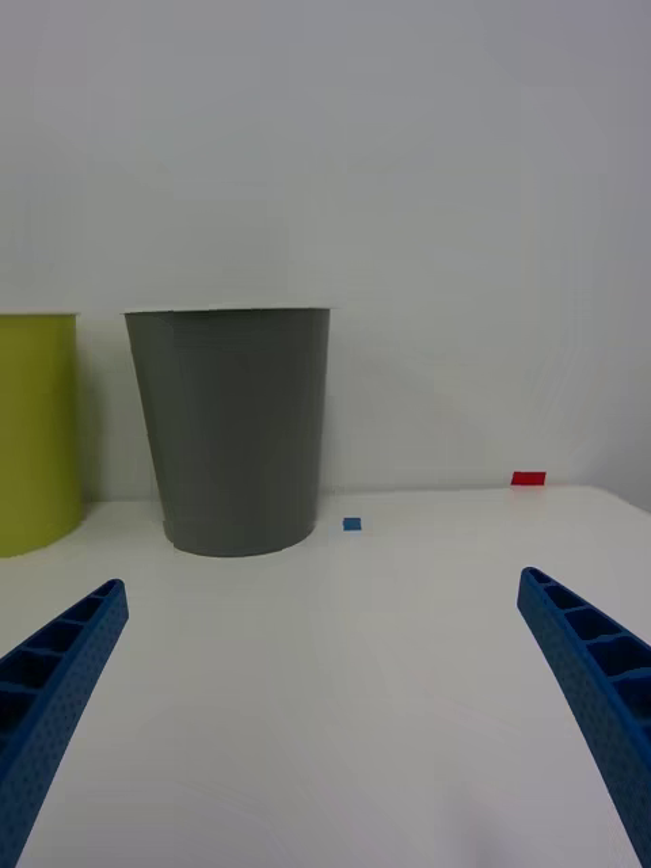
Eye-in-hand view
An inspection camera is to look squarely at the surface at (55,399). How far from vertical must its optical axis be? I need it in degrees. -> 83°
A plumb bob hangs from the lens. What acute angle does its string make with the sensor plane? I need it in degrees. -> 12°
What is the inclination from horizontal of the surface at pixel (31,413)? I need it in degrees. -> 81°
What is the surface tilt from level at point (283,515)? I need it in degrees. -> 86°
